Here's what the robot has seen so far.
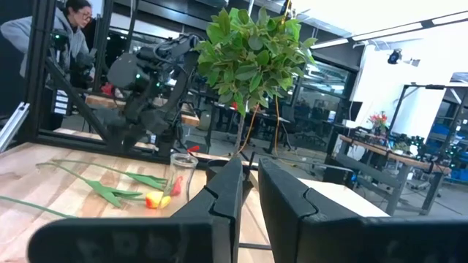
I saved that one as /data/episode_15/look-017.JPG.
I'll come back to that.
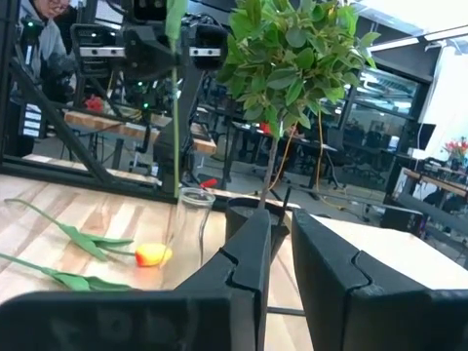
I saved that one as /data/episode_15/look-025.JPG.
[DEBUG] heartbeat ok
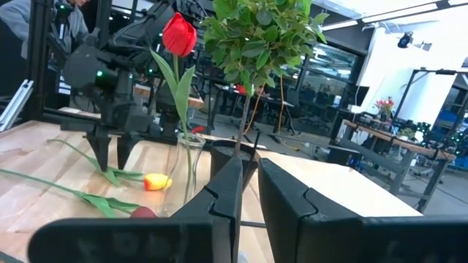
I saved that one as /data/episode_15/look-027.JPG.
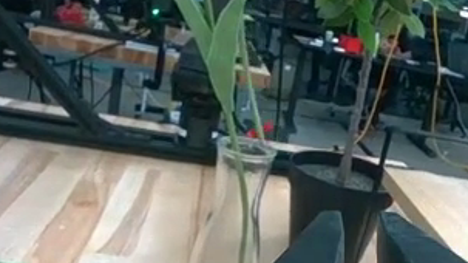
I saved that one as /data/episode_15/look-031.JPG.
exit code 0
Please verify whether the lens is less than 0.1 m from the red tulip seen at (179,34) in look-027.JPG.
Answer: no
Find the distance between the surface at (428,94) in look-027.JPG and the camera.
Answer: 3.39 m
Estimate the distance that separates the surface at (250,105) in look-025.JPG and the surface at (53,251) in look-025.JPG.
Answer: 0.34 m
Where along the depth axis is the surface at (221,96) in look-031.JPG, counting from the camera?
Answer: 0.35 m
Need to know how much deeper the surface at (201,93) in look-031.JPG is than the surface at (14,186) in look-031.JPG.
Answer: 0.13 m
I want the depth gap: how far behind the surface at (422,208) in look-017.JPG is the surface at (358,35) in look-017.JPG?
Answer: 1.56 m
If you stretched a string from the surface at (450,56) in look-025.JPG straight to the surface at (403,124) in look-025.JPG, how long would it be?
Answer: 1.21 m
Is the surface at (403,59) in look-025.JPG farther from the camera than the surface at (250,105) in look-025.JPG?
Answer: yes
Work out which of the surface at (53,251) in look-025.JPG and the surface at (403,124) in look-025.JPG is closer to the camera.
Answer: the surface at (53,251) in look-025.JPG
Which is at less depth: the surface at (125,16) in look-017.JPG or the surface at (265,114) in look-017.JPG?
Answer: the surface at (125,16) in look-017.JPG
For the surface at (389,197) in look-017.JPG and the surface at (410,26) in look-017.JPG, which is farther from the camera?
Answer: the surface at (410,26) in look-017.JPG
